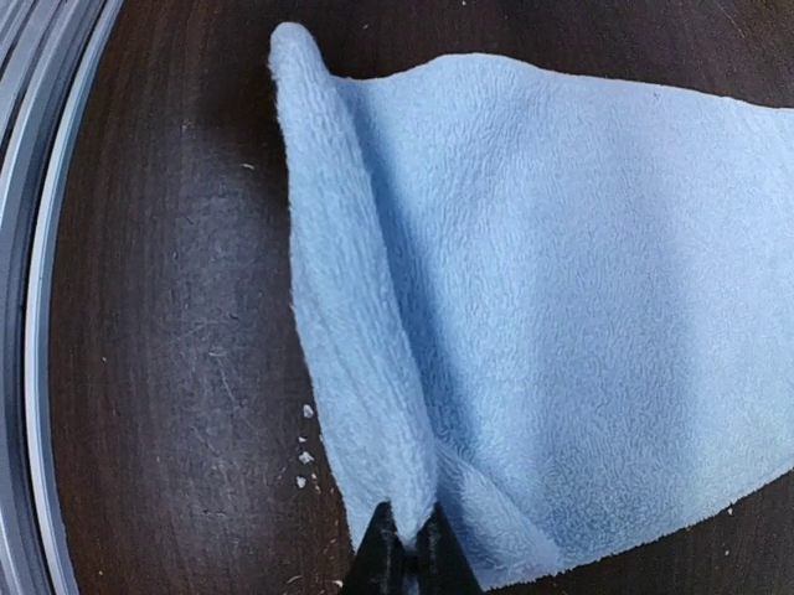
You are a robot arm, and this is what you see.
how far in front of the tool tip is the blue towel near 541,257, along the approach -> 5.6 centimetres.
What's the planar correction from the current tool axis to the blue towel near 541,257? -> Shift 4.0 centimetres to the right and 4.8 centimetres up.
